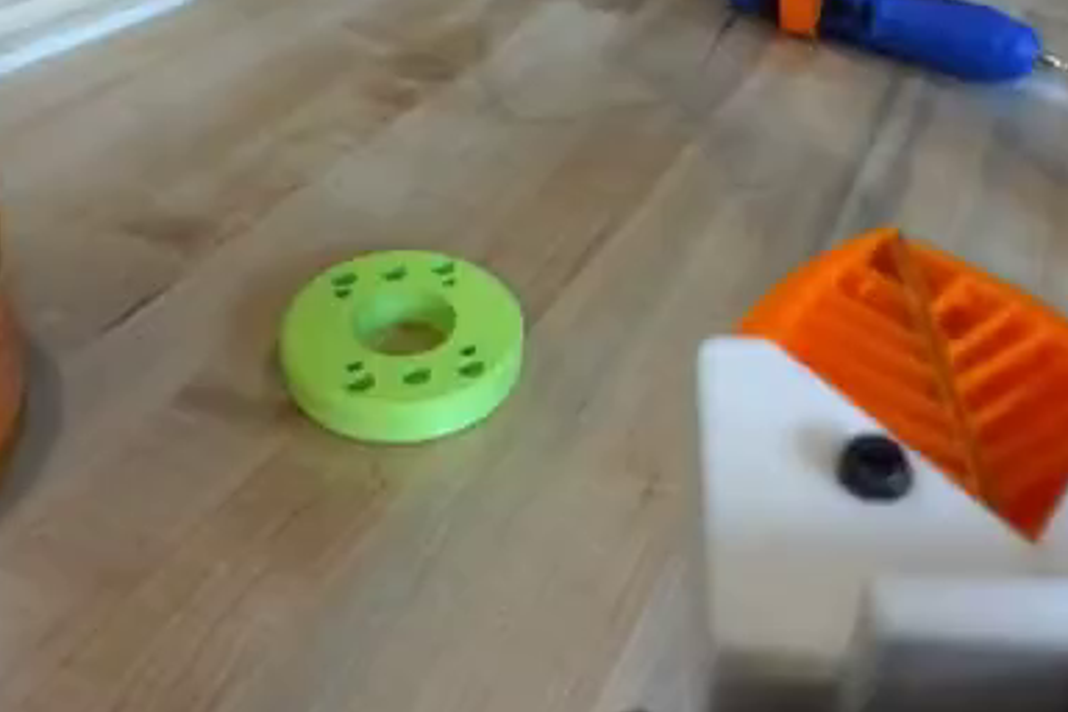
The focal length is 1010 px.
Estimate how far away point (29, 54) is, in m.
0.549
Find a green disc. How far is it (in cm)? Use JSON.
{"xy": [404, 324], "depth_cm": 40.9}
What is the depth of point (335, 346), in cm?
37.7
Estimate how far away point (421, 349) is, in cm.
40.0
